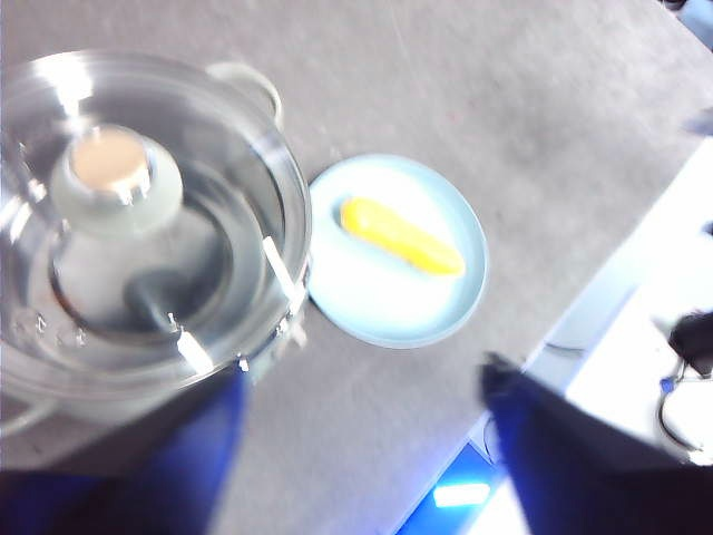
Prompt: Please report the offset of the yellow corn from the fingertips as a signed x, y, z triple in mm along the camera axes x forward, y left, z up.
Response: (358, -36, 59)

